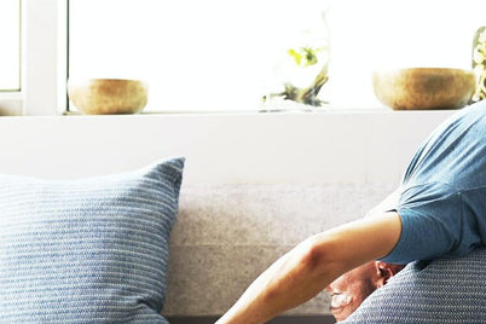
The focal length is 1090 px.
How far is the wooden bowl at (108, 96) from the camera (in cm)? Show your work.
Opposite edges: (69, 96), (148, 96)
Physical span: about 24.2 cm
Span in pixels = 148 - 69 = 79 px
Distance from the camera = focal length * physical span / span in pixels = 1090 * 24.2 / 79 = 333.9 cm
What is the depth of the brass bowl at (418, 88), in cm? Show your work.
Opposite edges: (372, 88), (476, 88)
Physical span: about 31.3 cm
Span in pixels = 476 - 372 = 104 px
Distance from the camera = focal length * physical span / span in pixels = 1090 * 31.3 / 104 = 328.0 cm
